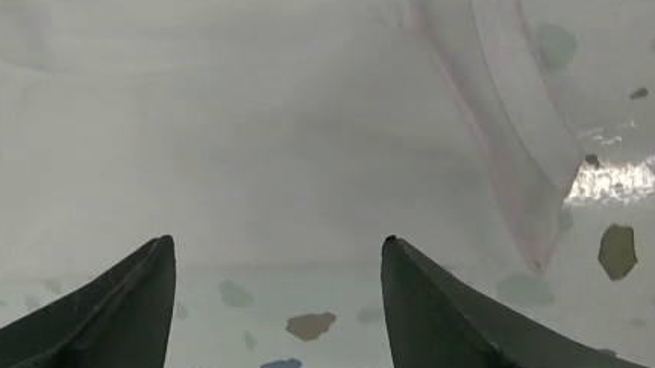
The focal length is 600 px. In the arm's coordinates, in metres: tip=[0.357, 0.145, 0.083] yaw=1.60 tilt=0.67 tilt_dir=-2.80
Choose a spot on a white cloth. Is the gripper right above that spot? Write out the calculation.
White cloth: at (214, 35)
Going straight down, the gripper lands at: (327, 182)
Offset right in the picture ~ -0.040 m
Offset up in the picture ~ 0.053 m
Picture right, in the arm's axes = (cos(yaw), sin(yaw)) = (cos(1.60), sin(1.60)) = (-0.029, 1.000)
Picture up, in the arm's axes = (-sin(yaw), cos(yaw)) = (-1.000, -0.029)
Move = offset right * picture right + offset up * picture up = -0.040 * (-0.029, 1.000) + 0.053 * (-1.000, -0.029) = (-0.052, -0.042) m
New position = tip + move = (0.357, 0.145) + (-0.052, -0.042) = (0.305, 0.103) m
Distance to move = sqrt((-0.052)**2 + (-0.042)**2) = 0.067 m
Lined up (within 0.02 m)? 0.067 >= 0.02, so no
